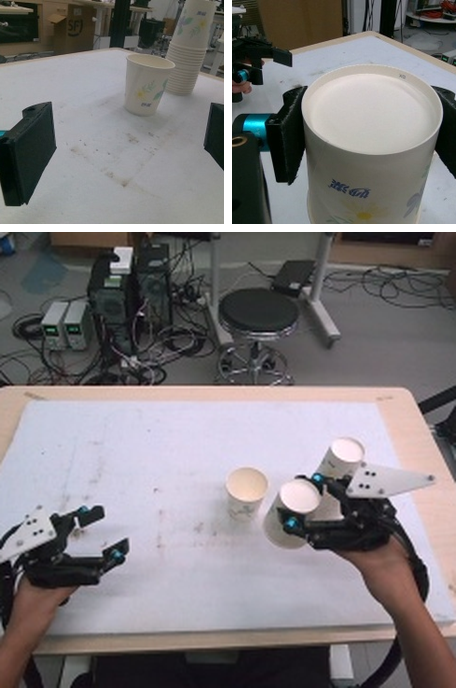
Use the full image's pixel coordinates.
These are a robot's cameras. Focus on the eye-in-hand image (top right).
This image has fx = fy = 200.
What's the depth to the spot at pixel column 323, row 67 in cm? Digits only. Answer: 52.8
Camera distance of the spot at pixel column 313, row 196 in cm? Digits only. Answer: 10.2
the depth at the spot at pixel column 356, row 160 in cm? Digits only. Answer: 7.1
